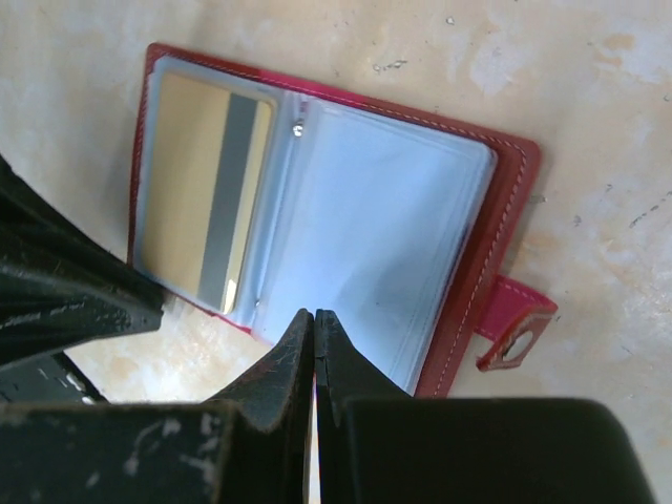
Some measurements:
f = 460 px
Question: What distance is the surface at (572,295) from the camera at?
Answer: Roughly 0.137m

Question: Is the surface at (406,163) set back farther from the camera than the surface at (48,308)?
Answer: No

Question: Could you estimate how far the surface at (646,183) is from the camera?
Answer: Roughly 0.123m

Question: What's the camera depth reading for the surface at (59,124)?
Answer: Roughly 0.226m

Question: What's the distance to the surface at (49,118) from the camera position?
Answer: Roughly 0.228m

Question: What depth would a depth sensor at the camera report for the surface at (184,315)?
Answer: Roughly 0.213m

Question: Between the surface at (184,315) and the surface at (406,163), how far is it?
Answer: Roughly 0.130m

